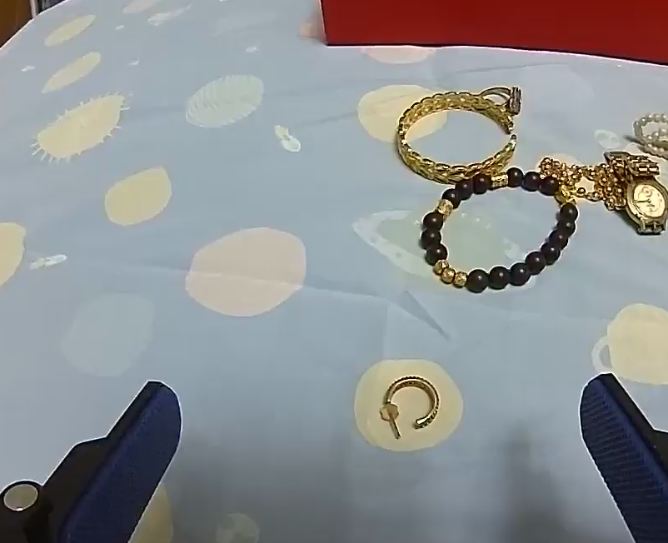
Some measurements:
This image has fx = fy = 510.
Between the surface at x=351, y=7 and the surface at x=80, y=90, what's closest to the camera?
surface at x=351, y=7
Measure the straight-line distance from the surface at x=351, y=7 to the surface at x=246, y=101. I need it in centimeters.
8.3
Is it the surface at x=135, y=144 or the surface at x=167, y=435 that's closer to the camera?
surface at x=167, y=435
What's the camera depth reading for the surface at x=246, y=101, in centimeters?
27.5
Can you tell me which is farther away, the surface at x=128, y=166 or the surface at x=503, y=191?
surface at x=128, y=166
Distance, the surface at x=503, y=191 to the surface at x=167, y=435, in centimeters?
16.6
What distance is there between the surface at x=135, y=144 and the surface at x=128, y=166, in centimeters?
1.9
